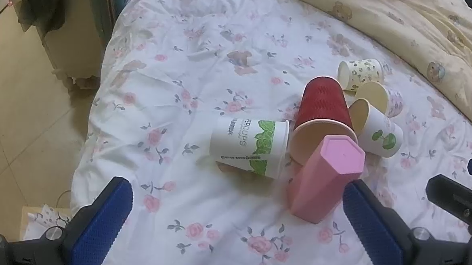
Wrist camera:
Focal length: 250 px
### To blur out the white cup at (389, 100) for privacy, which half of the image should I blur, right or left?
right

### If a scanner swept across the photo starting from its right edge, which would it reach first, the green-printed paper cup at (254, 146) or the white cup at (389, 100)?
the white cup

